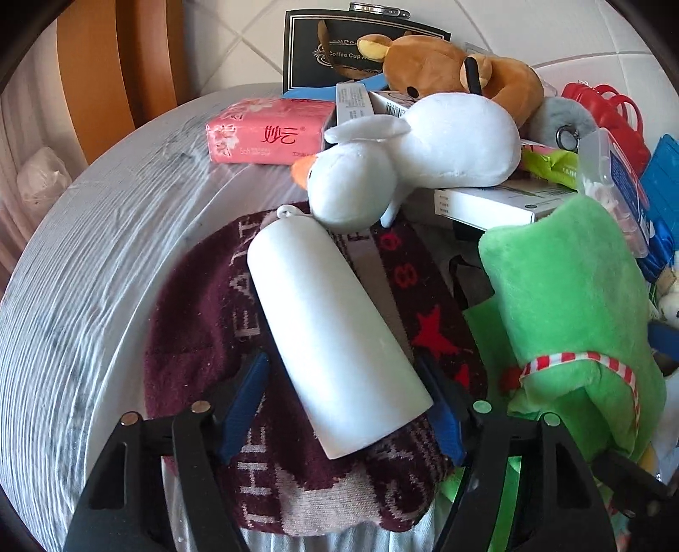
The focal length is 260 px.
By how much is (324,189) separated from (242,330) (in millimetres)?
74

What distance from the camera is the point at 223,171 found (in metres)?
0.223

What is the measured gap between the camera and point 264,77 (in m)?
0.440

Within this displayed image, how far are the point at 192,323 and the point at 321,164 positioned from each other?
0.099 meters

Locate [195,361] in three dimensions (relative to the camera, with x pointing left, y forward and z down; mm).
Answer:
(66, 103, 35)

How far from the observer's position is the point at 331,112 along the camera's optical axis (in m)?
0.200

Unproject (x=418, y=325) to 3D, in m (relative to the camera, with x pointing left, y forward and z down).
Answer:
(-0.041, 0.128, 0.020)

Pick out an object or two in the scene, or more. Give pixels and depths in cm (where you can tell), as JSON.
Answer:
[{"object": "grey round table", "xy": [85, 255]}, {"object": "black box", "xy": [340, 47]}, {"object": "white plush duck", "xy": [408, 157], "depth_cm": 11.6}, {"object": "brown bear plush", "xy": [458, 72]}, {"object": "white cylinder bottle", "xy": [331, 331], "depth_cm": 8.8}, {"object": "maroon knit hat", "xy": [204, 348], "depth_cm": 10.6}]

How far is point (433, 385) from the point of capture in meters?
0.086

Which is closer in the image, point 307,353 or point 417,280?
point 307,353

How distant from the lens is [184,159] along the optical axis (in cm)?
24.1

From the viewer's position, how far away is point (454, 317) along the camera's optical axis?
12.8cm

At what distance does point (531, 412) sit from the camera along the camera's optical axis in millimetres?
87

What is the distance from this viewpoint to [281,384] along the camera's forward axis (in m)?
0.104

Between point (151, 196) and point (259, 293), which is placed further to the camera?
point (151, 196)

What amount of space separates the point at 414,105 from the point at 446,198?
0.055 m

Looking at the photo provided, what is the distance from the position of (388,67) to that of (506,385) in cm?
28.9

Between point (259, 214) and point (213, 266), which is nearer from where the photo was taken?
point (213, 266)
